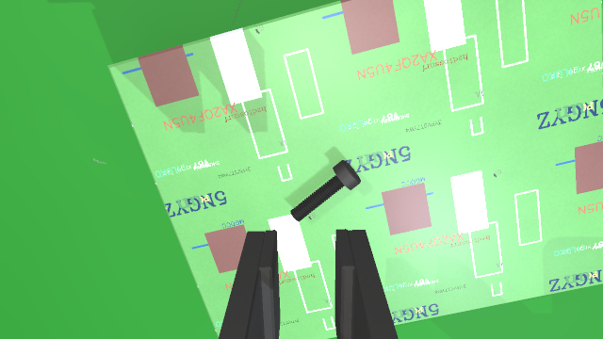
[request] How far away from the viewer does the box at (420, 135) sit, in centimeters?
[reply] 13.3
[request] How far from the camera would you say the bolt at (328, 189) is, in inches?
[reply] 5.2
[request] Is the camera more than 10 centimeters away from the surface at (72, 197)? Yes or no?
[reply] Yes.
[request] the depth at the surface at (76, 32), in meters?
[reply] 0.152
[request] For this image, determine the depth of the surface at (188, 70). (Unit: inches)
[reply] 5.0
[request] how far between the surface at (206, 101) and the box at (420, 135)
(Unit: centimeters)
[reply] 7.0
